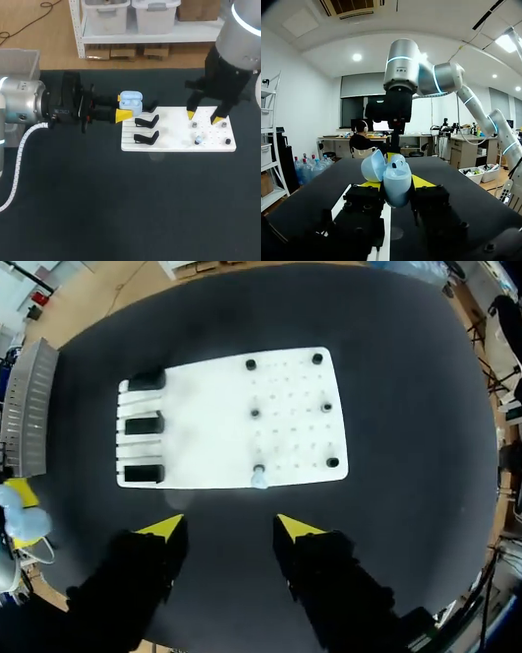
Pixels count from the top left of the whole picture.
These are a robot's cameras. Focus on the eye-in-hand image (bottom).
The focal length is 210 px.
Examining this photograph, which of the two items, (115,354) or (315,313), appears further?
(115,354)

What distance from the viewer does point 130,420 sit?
219mm

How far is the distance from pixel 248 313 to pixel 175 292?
15.2cm

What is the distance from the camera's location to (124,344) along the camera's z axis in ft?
0.84

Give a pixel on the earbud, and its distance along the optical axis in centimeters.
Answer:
(258, 475), 20.0 centimeters

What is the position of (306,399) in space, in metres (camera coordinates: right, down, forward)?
(0.052, -0.064, 0.226)

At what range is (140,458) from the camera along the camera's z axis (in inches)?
9.49

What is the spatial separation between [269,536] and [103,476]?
0.26 meters

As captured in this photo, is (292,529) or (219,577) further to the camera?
(219,577)

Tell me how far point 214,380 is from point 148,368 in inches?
4.51

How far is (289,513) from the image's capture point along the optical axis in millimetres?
232

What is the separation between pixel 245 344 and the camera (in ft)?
0.79

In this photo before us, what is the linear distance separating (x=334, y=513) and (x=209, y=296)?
354mm

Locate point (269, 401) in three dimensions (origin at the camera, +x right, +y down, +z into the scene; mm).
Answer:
(11, -62, 229)

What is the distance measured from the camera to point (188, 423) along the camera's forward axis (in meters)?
0.24

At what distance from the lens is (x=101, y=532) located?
9.90 inches

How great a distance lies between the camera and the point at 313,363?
0.23m
